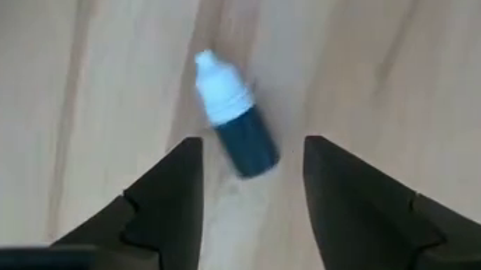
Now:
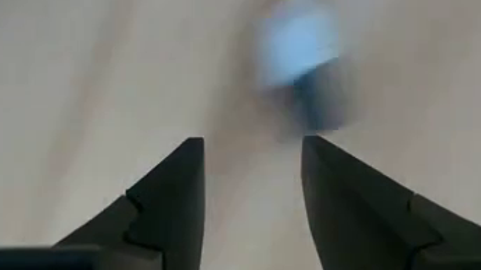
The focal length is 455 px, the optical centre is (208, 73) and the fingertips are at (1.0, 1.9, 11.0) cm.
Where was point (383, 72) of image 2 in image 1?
[328, 99]
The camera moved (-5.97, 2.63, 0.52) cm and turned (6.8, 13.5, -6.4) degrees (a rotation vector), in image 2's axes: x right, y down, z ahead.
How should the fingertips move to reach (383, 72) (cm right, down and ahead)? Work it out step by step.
Same point in image 1: (328, 99)
Lens distortion: small
With the camera's turn undone = (328, 99) rotated by (-6.8, -13.5, 6.4) degrees = (213, 159)
Shift in x = 213 - 383 = -170 px
Pixels from centre = 213 - 208 = 5 px
Depth = (focal length * move right - pixels from centre * move ahead) / shift = (455 * (-5.97) - 5 * 0.52) / (-170) = (-2716.35 - 2.6) / (-170) = -2718.95 / (-170) = 16.0 cm
Right of the camera = (x - centre x) * depth / focal length = (383 - 208) * 16.0 / 455 = 6.2 cm
Down from the camera = (y - centre y) * depth / focal length = (72 - 73) * 16.0 / 455 = 0.0 cm
From the fingertips = (right, down, depth) - fingertips = (6.2, 0.0, 16.0) - (1.0, 1.9, 11.0) = (5.2, -1.9, 5.0) cm
Is that point where the fingertips would close? no
